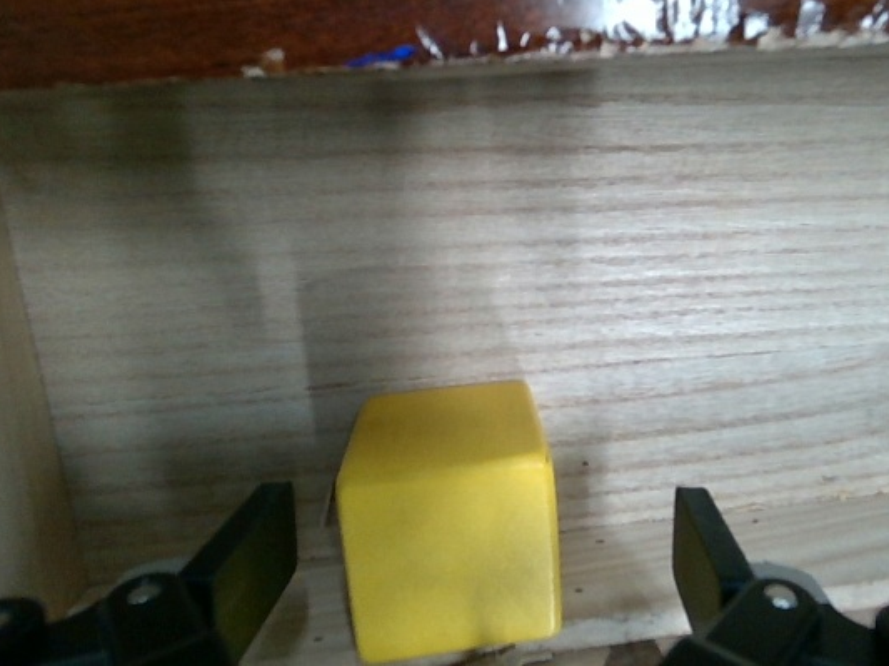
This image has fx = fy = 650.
Question: Find the left/right offset of the yellow block relative to the tips of the gripper. I need it in centimeters.
Answer: left by 0.9 cm

